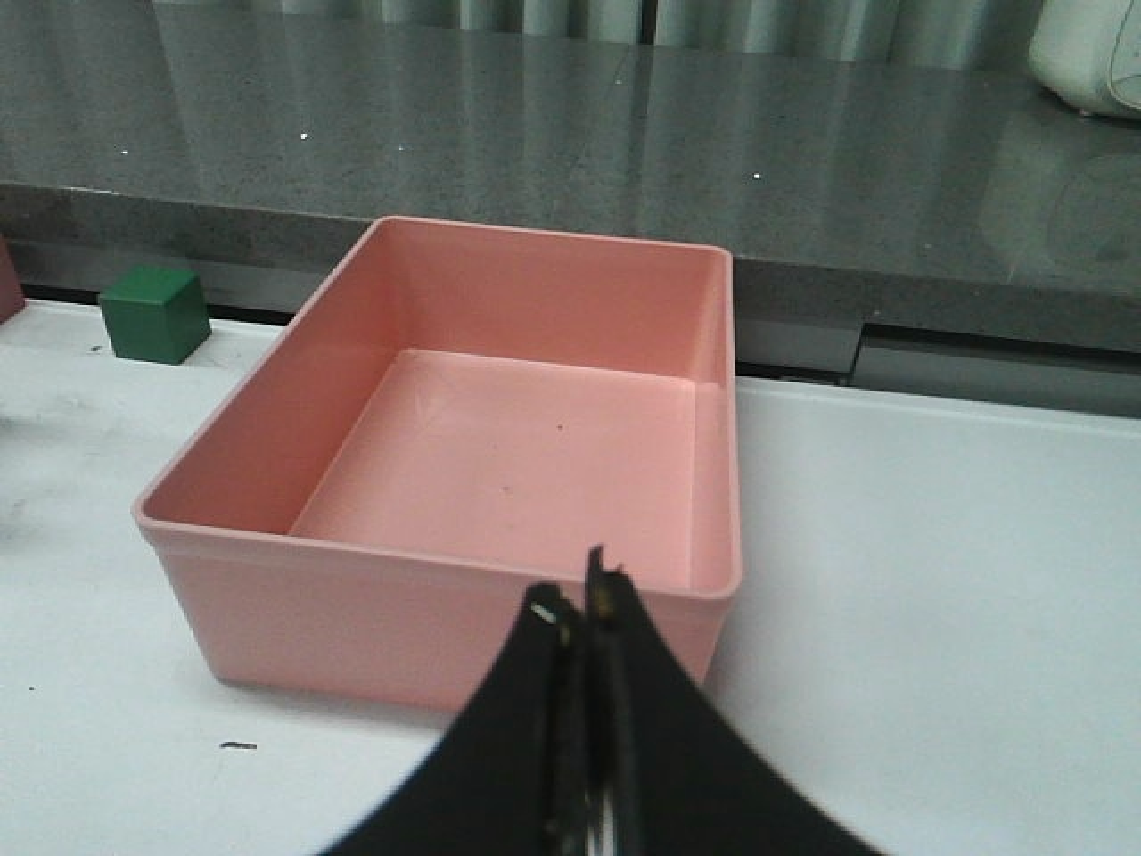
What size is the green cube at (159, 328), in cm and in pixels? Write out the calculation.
Real size ≈ 7.2 cm
Opposite edges: (142, 267), (169, 363)
Apparent size = √((169 - 142)² + (363 - 267)²) = 100 px
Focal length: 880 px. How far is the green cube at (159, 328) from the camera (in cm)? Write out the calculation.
Distance from the camera = focal length · real size / apparent size = 880 · 7.2 / 100 = 63.4 cm
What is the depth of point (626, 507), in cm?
50.9
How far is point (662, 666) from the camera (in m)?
0.089
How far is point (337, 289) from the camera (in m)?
0.519
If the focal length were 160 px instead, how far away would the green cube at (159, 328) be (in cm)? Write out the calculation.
Distance from the camera = focal length · real size / apparent size = 160 · 7.2 / 100 = 11.5 cm
